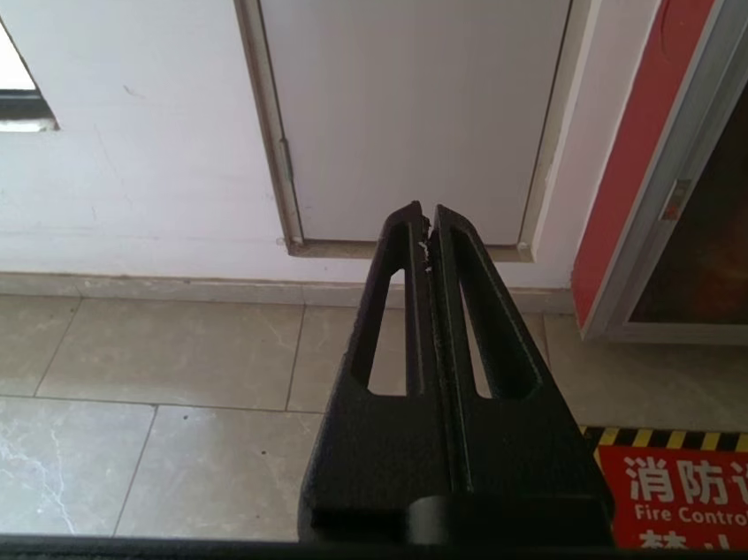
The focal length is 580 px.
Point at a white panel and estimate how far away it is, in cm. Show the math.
Location: (419, 74)
Opposite edges: (275, 84), (552, 84)
Span in pixels = 552 - 275 = 277 px
True span ≈ 49.5 cm
Depth = focal length * true span / span in pixels = 580 * 49.5 / 277 = 103.6 cm
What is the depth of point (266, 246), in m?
1.335
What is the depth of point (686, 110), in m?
0.794
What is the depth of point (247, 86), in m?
1.021
